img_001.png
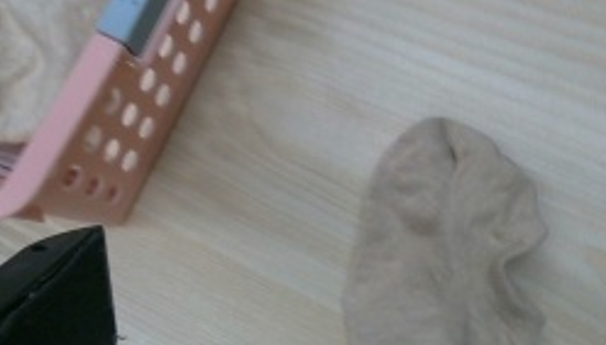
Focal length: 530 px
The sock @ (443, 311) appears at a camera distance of 206 millimetres.
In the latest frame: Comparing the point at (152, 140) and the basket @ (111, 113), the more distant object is the point at (152, 140).
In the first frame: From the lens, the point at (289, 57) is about 242 millimetres away.
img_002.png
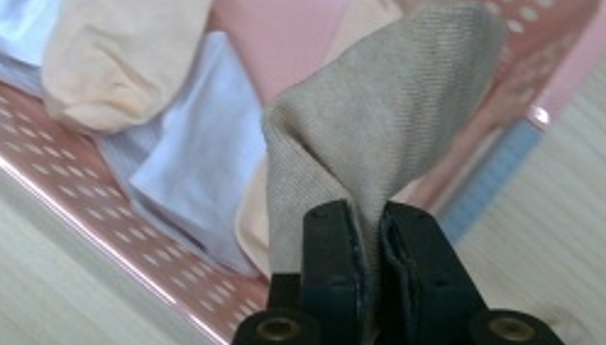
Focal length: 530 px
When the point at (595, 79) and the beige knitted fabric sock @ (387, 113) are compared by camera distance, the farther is the point at (595, 79).
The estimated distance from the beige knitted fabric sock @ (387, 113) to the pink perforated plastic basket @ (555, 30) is 194 millimetres.
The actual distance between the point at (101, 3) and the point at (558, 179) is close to 259 millimetres.
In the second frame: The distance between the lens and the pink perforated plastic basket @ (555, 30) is 244 millimetres.
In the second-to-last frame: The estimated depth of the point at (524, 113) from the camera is 220 millimetres.
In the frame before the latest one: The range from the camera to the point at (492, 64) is 227 millimetres.
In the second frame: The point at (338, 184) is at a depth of 92 millimetres.
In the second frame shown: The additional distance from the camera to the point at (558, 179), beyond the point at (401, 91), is 201 millimetres.
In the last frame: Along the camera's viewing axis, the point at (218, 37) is 277 millimetres out.
